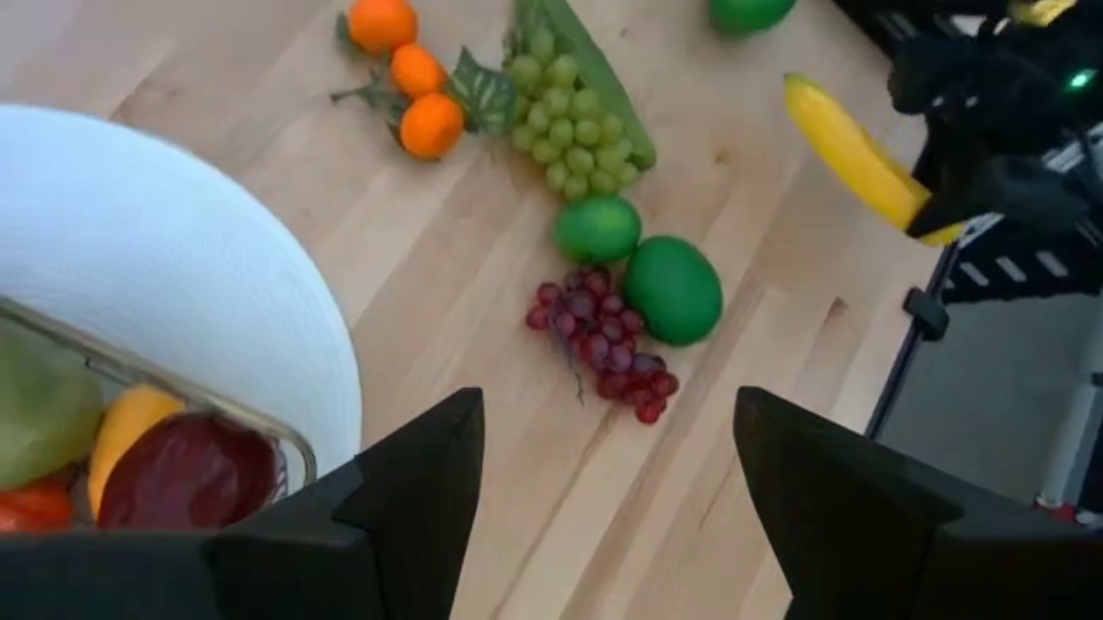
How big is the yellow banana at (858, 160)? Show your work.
Physical span ≈ 14.4 cm
Edges: (784, 89), (915, 214)
Span in pixels = √((915 - 784)² + (214 - 89)²) = 181 px
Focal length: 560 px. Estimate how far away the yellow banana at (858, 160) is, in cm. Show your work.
Depth = focal length × physical span / span in pixels = 560 × 14.4 / 181 = 44.6 cm
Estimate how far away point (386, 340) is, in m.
0.375
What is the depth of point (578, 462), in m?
0.413
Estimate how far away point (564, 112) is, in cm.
37.4
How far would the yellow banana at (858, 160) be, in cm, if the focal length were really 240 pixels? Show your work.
Depth = focal length × physical span / span in pixels = 240 × 14.4 / 181 = 19.1 cm
